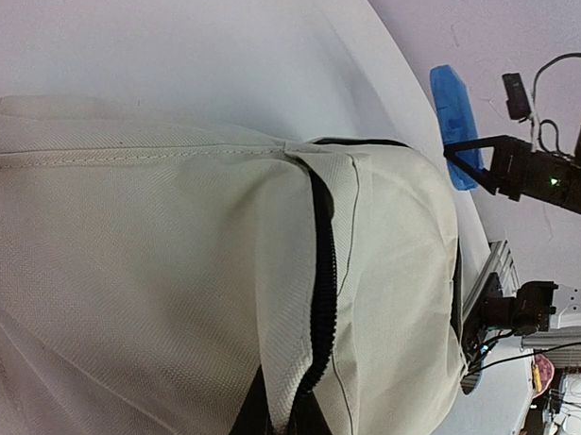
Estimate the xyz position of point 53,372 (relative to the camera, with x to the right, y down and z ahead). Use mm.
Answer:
(-163, 108, 162)

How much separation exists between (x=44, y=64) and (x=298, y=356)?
1.100 feet

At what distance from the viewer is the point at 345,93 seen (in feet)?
1.428

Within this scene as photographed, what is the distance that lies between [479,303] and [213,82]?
1.873 feet

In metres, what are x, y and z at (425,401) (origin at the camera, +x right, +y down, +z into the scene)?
(0.105, 0.142, 0.206)

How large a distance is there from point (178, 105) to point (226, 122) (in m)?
0.054

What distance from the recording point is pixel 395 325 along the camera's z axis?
0.212 metres

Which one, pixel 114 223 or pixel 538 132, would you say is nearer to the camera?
pixel 114 223

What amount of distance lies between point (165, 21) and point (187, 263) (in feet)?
0.927

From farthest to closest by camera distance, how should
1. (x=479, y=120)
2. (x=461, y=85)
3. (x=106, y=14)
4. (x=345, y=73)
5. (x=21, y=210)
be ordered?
(x=479, y=120)
(x=345, y=73)
(x=461, y=85)
(x=106, y=14)
(x=21, y=210)

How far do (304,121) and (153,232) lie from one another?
243mm

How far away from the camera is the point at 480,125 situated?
0.546 meters

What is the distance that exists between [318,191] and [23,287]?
203 millimetres

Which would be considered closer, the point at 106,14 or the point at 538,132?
the point at 106,14

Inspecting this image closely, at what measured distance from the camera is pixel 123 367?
0.176 m

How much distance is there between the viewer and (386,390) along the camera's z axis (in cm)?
20.1

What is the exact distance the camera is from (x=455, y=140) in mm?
338

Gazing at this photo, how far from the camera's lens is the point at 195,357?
187 mm

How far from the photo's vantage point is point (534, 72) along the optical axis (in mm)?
422

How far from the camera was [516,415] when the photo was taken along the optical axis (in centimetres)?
62.9

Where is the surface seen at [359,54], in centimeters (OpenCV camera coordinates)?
(11.6, -27.0, 47.9)

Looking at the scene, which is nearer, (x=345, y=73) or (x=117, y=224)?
(x=117, y=224)

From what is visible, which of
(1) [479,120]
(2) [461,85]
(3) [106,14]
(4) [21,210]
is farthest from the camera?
(1) [479,120]
